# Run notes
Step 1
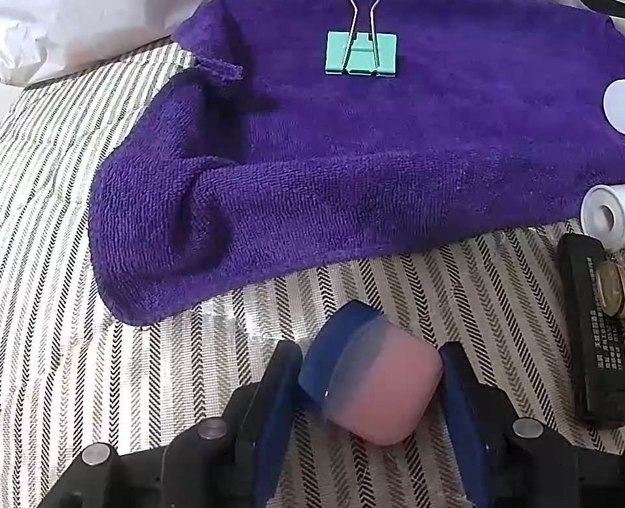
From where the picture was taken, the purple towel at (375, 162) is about 125 millimeters away.
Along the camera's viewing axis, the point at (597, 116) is 198 millimeters out.
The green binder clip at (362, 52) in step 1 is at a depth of 215 millimeters.
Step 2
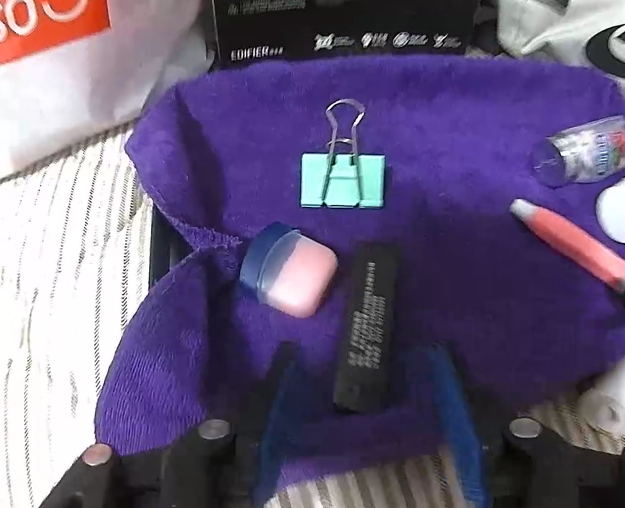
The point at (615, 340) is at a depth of 128 millimeters.
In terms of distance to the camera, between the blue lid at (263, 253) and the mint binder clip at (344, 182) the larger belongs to the mint binder clip.
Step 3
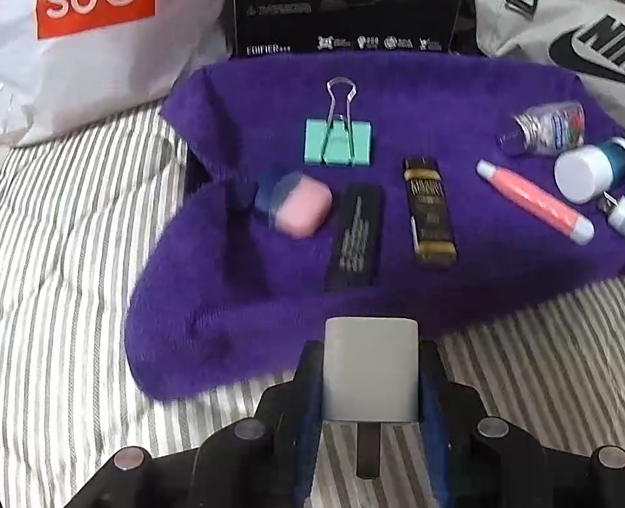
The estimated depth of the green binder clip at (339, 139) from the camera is 249 millimeters.
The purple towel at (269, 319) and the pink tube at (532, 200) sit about 181 millimeters from each other.
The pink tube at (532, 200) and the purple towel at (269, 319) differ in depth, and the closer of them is the purple towel.
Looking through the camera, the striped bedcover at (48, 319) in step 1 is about 140 millimeters away.
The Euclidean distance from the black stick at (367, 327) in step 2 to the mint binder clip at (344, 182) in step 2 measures 79 millimeters.
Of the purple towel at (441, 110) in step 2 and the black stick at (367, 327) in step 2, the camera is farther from the purple towel.
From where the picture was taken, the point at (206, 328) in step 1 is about 136 millimeters away.
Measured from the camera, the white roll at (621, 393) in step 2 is 125 millimeters away.
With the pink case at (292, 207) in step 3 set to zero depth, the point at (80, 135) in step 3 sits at 77 millimeters.
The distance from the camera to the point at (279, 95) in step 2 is 232 millimeters.
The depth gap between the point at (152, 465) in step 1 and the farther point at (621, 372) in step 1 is 30 millimeters.
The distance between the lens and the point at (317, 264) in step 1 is 148 millimeters.
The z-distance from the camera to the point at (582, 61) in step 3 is 280 millimeters.
